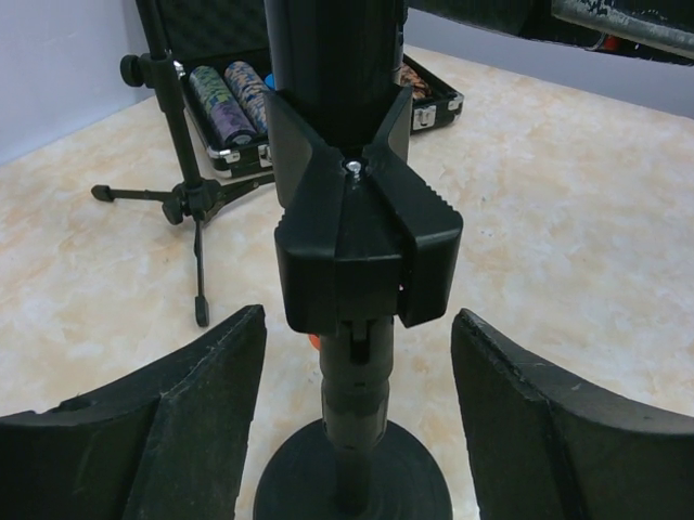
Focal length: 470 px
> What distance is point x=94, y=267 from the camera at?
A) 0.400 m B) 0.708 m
A) 0.400 m
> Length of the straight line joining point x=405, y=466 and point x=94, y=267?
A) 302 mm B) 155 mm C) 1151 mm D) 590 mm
A) 302 mm
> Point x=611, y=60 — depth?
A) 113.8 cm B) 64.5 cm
B) 64.5 cm
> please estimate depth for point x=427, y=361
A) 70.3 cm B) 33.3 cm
B) 33.3 cm
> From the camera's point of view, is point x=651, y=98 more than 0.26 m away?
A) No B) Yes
B) Yes
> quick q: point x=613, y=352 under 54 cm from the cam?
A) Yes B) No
A) Yes
